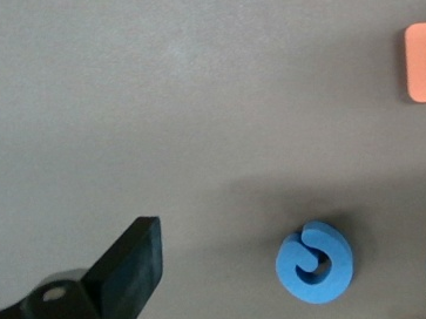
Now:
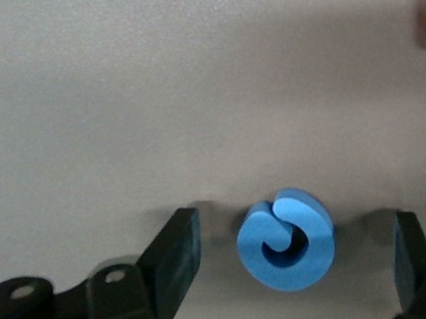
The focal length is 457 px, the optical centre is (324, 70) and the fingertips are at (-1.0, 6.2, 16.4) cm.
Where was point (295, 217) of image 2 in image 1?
[319, 244]
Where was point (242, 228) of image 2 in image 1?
[278, 255]
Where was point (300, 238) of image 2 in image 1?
[324, 260]
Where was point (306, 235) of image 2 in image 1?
[329, 257]
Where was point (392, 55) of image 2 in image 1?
[381, 111]
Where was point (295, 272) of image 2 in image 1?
[323, 287]
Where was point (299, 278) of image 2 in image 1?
[327, 292]
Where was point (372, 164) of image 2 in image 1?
[376, 197]
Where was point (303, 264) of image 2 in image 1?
[329, 280]
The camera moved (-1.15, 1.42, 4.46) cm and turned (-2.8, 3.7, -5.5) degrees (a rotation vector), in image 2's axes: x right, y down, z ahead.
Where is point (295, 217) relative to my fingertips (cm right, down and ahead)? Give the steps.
Same point in image 1: (319, 244)
Lens distortion: small
Without the rotation = (319, 244) rotated by (2.8, -3.7, 5.5) degrees = (274, 217)
Shift in x = 274 − 295 = -21 px
Pixels from centre = 274 − 324 = -50 px
Depth = (focal length × move right − pixels from centre × move ahead) ÷ shift = (457 × (-1.15) − (-50) × 4.46) ÷ (-21) = (-525.55 − (-223)) ÷ (-21) = -302.55 ÷ (-21) = 14.4 cm
Right of the camera = (x − centre x) × depth ÷ focal length = (295 − 324) × 14.4 ÷ 457 = -0.9 cm
Down from the camera = (y − centre y) × depth ÷ focal length = (217 − 70) × 14.4 ÷ 457 = 4.6 cm
Offset = (right, down, depth) − fingertips = (-0.9, 4.6, 14.4) − (-1.0, 6.2, 16.4) = (0.1, -1.6, -2.0) cm
If I closed now, would that point be between the fingertips? maybe
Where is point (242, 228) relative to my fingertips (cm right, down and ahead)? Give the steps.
Same point in image 1: (278, 255)
Lens distortion: small
Without the rotation = (278, 255) rotated by (2.8, -3.7, 5.5) degrees = (233, 225)
Shift in x = 233 − 242 = -9 px, too small to triangulate
Estimated depth ≈ 15.0 cm
Right of the camera = (x − centre x) × depth ÷ focal length = (242 − 324) × 15.0 ÷ 457 = -2.7 cm
Down from the camera = (y − centre y) × depth ÷ focal length = (228 − 70) × 15.0 ÷ 457 = 5.2 cm
Offset = (right, down, depth) − fingertips = (-2.7, 5.2, 15.0) − (-1.0, 6.2, 16.4) = (-1.7, -1.0, -1.4) cm
If I closed now, would that point be between the fingertips? maybe
